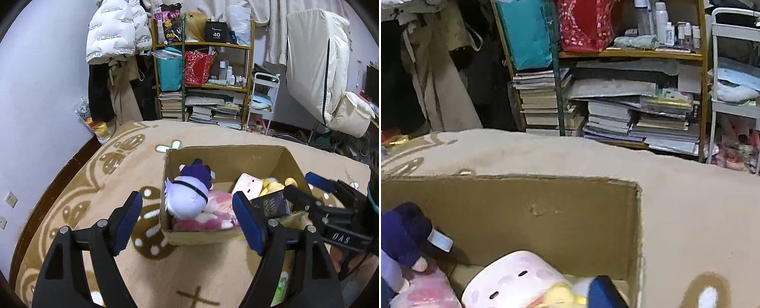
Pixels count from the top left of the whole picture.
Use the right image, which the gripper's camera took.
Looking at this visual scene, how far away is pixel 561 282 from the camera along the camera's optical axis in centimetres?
20.5

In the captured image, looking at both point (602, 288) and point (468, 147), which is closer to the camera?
point (602, 288)

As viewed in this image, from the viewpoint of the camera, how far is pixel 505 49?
3.501ft

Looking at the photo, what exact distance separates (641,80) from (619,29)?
184 mm

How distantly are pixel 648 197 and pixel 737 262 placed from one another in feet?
0.43

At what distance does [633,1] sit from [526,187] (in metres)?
1.01

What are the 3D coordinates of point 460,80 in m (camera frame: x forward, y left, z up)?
(1.079, 0.386, 0.277)

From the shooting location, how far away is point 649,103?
3.395ft

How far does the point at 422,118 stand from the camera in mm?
1105

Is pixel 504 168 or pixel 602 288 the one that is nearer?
pixel 602 288

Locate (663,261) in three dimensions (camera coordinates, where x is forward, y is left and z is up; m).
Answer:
(0.279, -0.092, -0.096)

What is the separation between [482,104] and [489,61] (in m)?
0.18

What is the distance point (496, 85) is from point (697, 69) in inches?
29.36

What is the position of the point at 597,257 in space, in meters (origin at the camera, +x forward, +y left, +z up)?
(0.242, -0.023, -0.080)

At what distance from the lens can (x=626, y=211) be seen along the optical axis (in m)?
0.21

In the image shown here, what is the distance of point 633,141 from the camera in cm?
109.9

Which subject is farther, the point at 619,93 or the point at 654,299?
the point at 619,93

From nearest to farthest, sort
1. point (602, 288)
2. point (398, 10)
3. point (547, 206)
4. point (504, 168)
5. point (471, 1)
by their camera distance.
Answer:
point (602, 288) < point (547, 206) < point (504, 168) < point (398, 10) < point (471, 1)

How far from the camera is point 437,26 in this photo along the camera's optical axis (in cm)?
101.2

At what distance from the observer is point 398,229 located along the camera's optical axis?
214mm

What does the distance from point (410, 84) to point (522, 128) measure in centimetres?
46.2

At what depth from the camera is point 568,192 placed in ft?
0.70

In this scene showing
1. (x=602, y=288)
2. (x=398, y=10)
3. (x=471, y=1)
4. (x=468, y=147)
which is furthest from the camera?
(x=471, y=1)
